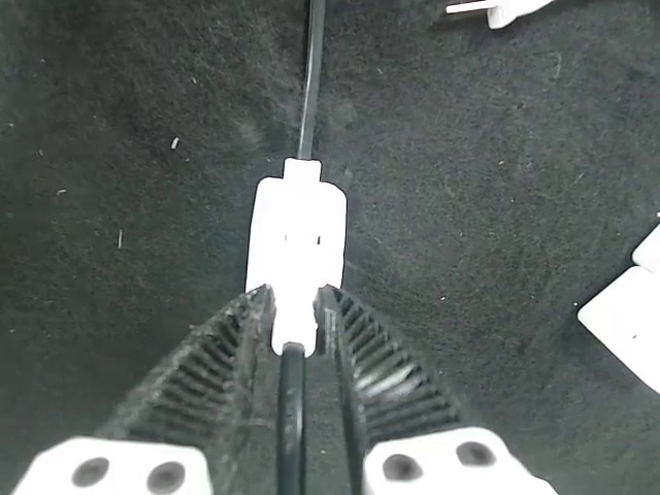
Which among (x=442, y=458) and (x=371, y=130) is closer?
(x=442, y=458)

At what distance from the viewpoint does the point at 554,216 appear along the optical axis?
0.510ft

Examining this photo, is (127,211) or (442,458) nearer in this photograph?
(442,458)

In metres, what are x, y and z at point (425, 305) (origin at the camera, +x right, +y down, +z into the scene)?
(0.036, 0.023, 0.167)

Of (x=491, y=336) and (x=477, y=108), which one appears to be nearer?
(x=477, y=108)

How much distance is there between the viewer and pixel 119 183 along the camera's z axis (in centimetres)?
14.8

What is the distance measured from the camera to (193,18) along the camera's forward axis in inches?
5.16

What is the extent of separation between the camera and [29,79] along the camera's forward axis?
136 millimetres

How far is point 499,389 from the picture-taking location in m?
0.181

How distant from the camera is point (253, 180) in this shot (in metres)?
0.149

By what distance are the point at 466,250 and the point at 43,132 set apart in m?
0.139

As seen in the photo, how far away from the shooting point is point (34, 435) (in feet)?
0.604

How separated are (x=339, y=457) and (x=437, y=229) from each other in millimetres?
103

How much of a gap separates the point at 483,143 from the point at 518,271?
0.048 metres

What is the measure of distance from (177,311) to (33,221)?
0.178ft

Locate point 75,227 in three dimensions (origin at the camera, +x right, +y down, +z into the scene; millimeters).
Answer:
(-81, -5, 153)

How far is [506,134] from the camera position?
14.5 centimetres

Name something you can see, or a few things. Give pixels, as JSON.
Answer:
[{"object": "black cord", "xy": [311, 62]}, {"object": "white socket", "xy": [299, 201]}, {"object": "white plug", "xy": [297, 324]}]
